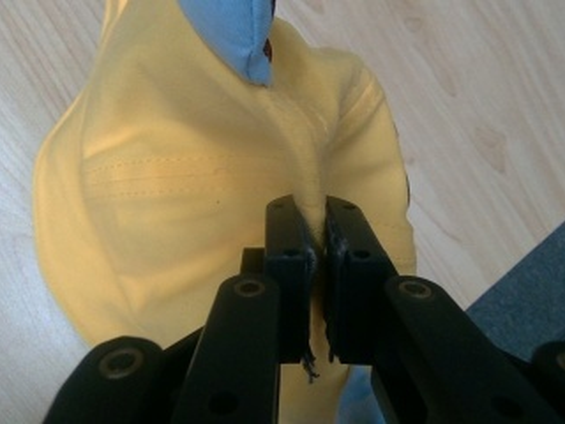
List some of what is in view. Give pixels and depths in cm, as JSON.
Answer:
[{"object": "yellow hat", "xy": [189, 196], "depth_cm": 13.7}]

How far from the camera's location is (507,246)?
290 millimetres

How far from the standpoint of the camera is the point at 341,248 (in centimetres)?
8.4

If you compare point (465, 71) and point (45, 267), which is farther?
point (465, 71)

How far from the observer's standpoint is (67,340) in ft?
0.662

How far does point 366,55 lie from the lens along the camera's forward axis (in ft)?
0.859

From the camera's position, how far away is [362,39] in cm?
26.2

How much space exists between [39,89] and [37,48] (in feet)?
0.073

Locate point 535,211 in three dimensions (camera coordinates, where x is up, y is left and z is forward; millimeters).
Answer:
(1, -195, 299)

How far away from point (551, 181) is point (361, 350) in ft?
0.988

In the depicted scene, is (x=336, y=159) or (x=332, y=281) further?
(x=336, y=159)

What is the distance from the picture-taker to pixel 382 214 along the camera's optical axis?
159mm

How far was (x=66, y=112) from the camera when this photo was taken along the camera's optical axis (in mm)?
206

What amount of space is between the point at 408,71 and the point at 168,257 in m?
0.216

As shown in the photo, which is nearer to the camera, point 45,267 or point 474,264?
point 45,267

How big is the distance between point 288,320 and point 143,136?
0.100 meters

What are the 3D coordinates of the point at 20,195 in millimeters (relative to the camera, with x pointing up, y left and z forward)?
(9, 139, 198)

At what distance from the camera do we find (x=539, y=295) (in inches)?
44.80
